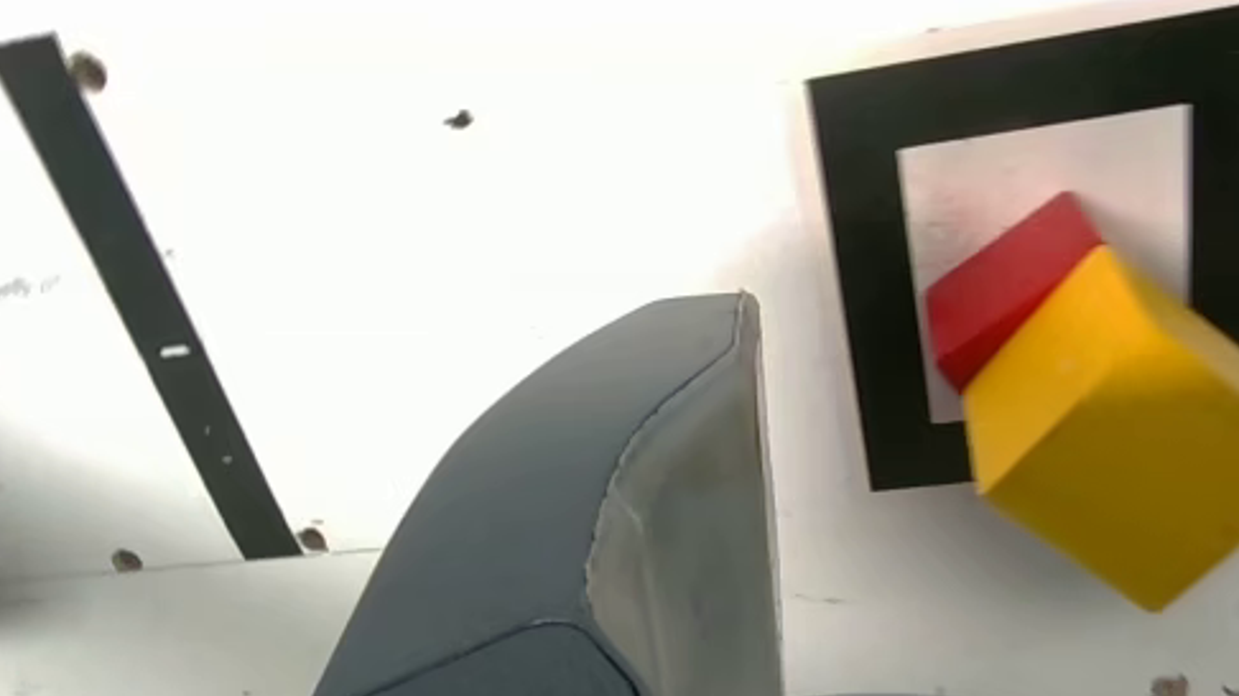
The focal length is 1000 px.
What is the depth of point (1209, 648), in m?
0.274
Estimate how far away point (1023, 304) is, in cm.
19.4
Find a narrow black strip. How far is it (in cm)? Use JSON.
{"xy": [141, 289], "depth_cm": 25.8}
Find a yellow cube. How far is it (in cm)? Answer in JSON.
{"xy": [1143, 424], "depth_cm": 15.9}
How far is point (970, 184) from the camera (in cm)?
22.3
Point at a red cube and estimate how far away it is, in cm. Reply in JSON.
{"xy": [1010, 284], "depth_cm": 20.4}
